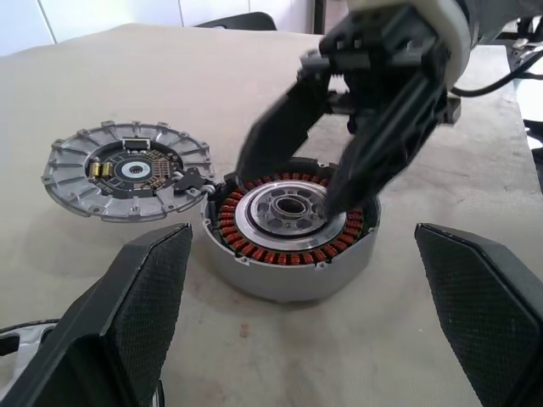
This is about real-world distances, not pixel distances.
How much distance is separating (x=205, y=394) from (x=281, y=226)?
0.269 ft

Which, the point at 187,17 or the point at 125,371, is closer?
the point at 125,371

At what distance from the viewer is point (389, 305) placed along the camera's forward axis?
0.158 metres

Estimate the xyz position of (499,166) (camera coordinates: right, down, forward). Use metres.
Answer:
(0.180, -0.030, 0.255)

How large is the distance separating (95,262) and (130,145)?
69 millimetres

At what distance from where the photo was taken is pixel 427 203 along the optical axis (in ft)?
0.722

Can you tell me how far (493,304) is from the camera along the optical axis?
6.6 centimetres

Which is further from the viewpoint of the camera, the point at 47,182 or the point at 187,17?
the point at 187,17

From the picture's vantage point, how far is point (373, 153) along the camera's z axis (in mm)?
122

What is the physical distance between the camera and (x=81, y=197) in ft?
0.533

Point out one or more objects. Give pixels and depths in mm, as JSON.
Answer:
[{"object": "lid", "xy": [128, 169], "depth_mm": 183}, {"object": "motor housing", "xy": [292, 225], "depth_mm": 170}]

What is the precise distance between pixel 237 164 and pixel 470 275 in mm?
126

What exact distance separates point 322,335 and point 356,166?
77 millimetres

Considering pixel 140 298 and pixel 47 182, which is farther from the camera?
pixel 47 182

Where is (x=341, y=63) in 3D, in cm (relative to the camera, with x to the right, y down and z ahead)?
(3.3, -6.7, 15.4)

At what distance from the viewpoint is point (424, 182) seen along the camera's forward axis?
0.239 meters

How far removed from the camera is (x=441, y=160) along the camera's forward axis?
0.263m

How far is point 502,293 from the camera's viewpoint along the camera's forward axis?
0.064 metres
